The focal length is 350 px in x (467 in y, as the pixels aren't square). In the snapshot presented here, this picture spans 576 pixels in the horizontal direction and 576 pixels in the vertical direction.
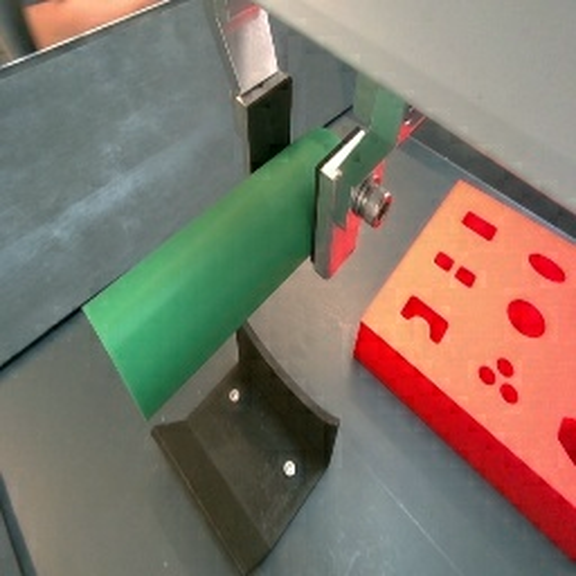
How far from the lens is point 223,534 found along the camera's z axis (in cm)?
26.5

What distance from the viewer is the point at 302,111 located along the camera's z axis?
569 millimetres

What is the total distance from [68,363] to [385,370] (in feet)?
1.093

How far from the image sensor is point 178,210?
1.514 feet

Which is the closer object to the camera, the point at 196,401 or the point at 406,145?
the point at 196,401

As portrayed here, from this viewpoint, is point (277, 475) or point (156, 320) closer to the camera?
point (156, 320)

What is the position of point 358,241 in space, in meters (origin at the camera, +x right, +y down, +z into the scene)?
(0.102, -0.046, 0.464)

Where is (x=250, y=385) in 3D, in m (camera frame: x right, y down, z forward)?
(-0.031, 0.074, 0.354)

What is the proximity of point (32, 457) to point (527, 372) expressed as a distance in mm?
461

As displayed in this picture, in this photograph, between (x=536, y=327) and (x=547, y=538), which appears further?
(x=536, y=327)

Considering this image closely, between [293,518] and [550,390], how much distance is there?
241mm

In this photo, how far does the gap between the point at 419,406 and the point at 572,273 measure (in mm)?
208

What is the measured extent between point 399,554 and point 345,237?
0.816ft

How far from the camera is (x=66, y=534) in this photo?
295 millimetres

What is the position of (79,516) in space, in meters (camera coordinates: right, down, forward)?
(-0.175, 0.149, 0.301)

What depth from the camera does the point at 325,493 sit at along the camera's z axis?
0.313 m

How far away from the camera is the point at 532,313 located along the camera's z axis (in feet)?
1.163

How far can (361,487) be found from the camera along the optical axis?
1.034ft

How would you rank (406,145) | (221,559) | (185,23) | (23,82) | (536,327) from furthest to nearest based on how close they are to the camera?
(406,145) > (185,23) > (23,82) > (536,327) > (221,559)

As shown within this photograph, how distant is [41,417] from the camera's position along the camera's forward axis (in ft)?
1.128

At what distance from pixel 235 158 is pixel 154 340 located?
430mm

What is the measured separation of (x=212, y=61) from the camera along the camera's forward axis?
0.496 m

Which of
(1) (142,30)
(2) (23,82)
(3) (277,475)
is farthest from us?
(1) (142,30)
